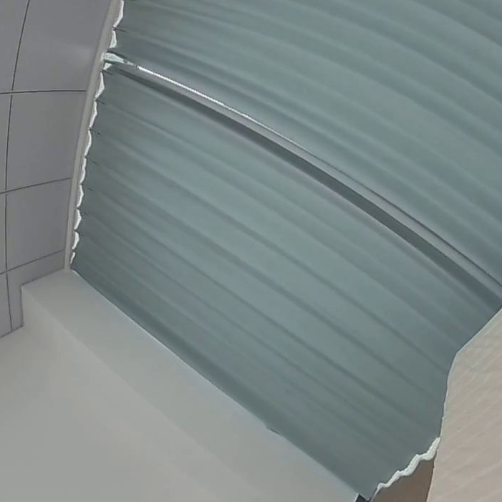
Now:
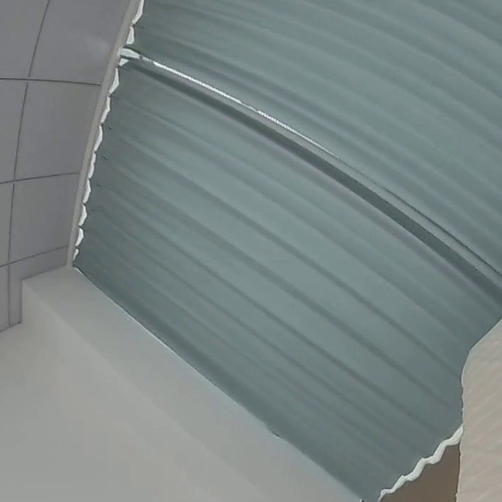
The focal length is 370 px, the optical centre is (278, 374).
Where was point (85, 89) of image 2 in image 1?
[71, 96]
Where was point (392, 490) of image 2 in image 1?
[387, 484]
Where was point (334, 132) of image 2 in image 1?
[318, 133]
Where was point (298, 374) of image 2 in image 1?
[292, 374]
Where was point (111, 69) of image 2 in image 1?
[95, 74]
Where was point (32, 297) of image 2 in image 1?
[31, 302]
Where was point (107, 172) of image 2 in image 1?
[97, 176]
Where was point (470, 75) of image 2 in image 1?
[456, 69]
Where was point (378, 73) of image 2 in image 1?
[360, 70]
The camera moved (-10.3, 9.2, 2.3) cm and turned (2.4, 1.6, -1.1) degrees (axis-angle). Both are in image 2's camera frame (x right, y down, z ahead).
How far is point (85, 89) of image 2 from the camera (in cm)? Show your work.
In image 1: (71, 96)
Lens distortion: too large to triangulate
Estimated depth ~ 174.0 cm
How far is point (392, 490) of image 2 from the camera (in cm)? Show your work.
In image 1: (387, 484)
Lens distortion: too large to triangulate
Estimated depth ~ 234.5 cm
